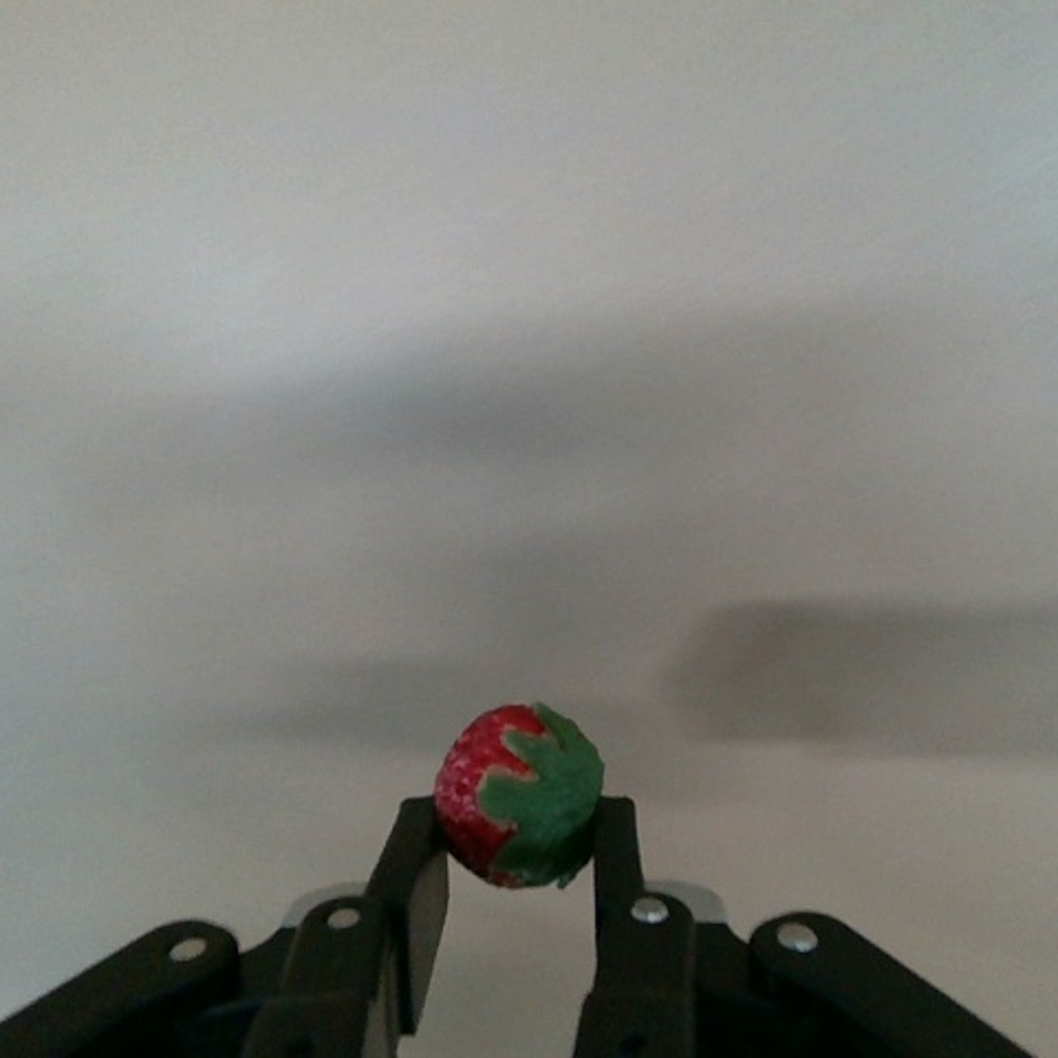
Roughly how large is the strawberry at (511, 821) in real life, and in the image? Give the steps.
Physical size ≈ 3.1 cm
Edges: (499, 887), (535, 703)
Size in the image = √((535 − 499)² + (887 − 703)²) = 187 px
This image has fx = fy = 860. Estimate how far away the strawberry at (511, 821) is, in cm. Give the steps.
Distance = focal length × physical size / size in the image = 860 × 3.1 / 187 = 14.3 cm
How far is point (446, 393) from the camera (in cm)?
20.7
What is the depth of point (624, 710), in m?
0.216
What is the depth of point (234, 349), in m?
0.223
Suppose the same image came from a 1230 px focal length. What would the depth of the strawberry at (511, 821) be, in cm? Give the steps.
Distance = focal length × physical size / size in the image = 1230 × 3.1 / 187 = 20.4 cm
